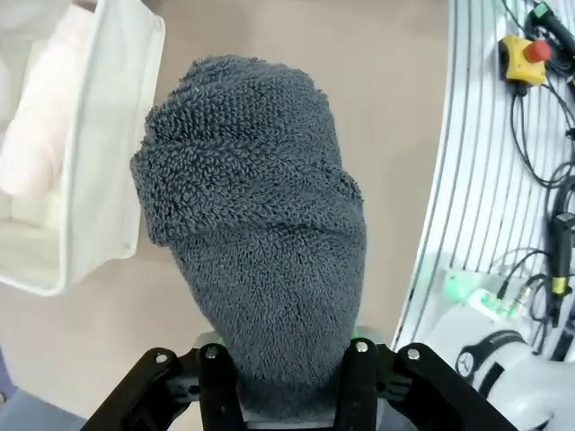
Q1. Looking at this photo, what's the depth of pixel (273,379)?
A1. 9.6 cm.

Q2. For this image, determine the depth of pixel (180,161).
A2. 8.9 cm.

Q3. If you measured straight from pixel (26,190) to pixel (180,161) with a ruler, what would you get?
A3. 30.2 cm.

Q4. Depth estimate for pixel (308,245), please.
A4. 9.3 cm.

